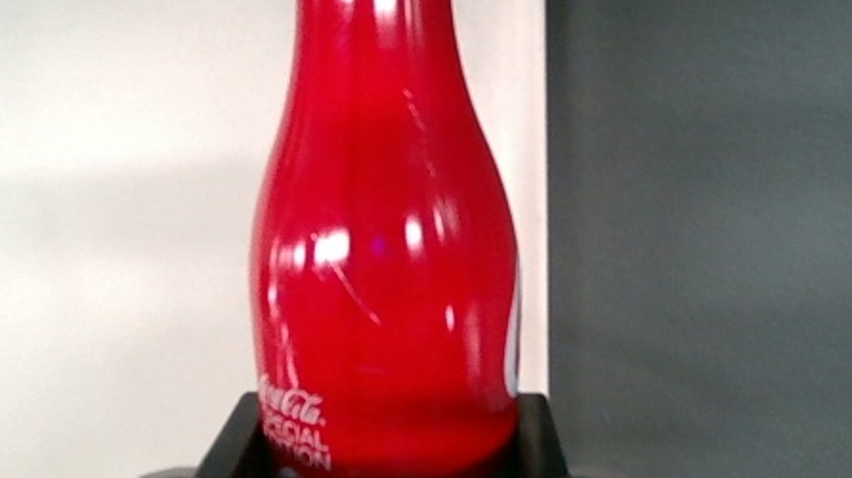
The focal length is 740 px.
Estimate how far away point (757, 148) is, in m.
0.242
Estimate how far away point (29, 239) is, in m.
0.275
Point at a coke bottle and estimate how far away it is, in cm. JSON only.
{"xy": [386, 304], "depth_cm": 10.7}
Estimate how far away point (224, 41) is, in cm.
25.6
